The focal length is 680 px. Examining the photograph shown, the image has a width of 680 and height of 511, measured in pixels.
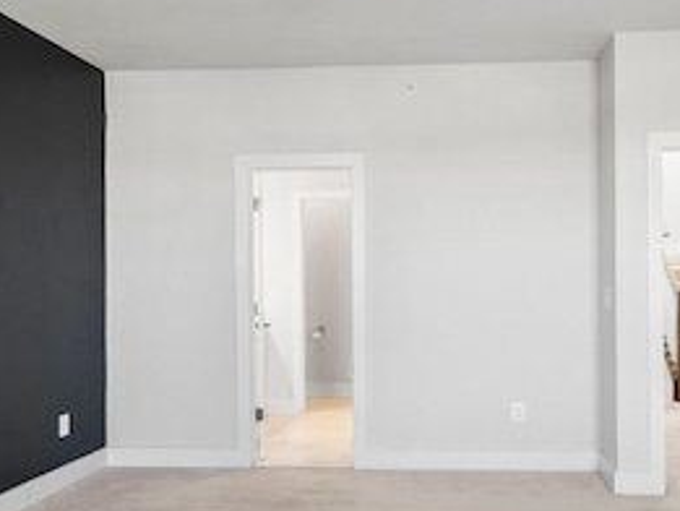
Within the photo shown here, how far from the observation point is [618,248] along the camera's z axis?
3.72 m

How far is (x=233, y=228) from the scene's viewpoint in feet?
15.3

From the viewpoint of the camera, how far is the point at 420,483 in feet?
13.1

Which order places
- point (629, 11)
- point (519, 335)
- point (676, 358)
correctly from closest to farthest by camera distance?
point (629, 11), point (519, 335), point (676, 358)

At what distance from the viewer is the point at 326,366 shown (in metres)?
7.24

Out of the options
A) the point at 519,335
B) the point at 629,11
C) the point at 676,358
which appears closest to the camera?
the point at 629,11

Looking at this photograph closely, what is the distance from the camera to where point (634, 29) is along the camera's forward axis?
374 cm

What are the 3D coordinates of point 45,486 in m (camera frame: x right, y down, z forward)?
(-1.63, 1.33, 4.08)

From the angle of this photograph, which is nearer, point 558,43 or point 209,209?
point 558,43

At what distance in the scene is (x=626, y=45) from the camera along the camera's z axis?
149 inches

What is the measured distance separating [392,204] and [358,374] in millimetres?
1115

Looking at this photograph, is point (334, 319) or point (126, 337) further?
point (334, 319)

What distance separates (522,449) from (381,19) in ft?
8.83

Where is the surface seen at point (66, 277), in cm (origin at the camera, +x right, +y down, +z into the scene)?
(-159, 16, 440)

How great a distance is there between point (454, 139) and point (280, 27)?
1.25m

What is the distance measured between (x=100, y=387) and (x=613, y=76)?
3743 mm

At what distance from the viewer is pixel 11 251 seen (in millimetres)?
3941

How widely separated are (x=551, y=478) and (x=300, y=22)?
300 cm

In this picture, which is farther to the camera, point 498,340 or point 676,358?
point 676,358

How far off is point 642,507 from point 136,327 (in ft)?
11.0

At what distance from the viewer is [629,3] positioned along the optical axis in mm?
3410

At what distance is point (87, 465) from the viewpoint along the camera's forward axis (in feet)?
14.8

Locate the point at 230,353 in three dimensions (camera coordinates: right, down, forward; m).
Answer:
(-0.68, 0.66, 4.62)
